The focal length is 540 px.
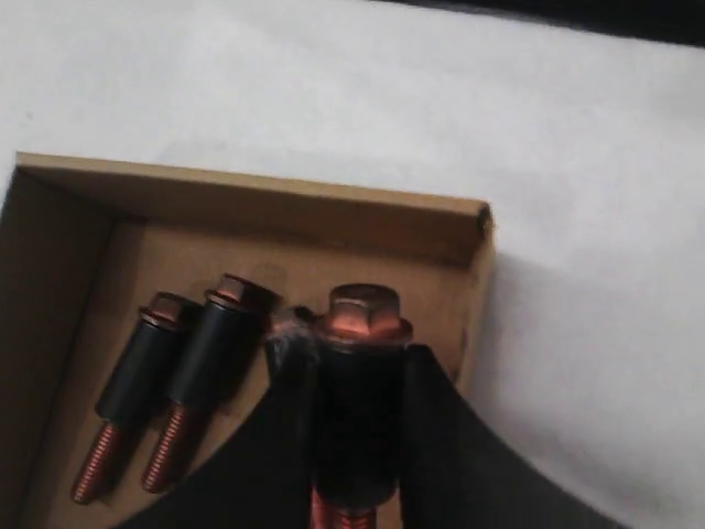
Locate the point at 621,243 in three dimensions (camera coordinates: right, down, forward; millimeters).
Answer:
(82, 1, 167)

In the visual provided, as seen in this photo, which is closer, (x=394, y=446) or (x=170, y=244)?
(x=394, y=446)

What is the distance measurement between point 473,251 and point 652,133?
0.235 feet

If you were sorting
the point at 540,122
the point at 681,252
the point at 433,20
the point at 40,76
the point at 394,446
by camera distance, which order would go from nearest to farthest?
the point at 394,446 → the point at 681,252 → the point at 540,122 → the point at 433,20 → the point at 40,76

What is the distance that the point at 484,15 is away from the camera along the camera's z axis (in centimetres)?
20.6

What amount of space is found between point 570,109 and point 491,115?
26 millimetres

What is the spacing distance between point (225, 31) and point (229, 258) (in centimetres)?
10.3

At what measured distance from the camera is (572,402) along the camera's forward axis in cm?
15.9

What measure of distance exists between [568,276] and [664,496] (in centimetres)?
6.5

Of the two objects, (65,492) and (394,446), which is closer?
(394,446)

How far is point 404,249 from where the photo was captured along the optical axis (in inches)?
7.06

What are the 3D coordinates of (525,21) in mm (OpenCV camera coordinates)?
(63, -82, 202)

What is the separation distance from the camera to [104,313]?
8.12 inches

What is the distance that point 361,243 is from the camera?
0.605ft

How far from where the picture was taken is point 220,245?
204mm

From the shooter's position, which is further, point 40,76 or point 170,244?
point 40,76

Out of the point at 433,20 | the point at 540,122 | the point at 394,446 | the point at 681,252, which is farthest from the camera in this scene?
the point at 433,20

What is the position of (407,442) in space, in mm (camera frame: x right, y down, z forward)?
(8, 33, 88)

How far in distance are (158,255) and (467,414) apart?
0.154 m

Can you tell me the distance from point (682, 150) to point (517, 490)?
5.63 inches

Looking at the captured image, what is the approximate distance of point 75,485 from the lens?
0.598ft

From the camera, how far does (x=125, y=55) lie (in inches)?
9.60

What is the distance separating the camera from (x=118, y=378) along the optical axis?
0.181 metres
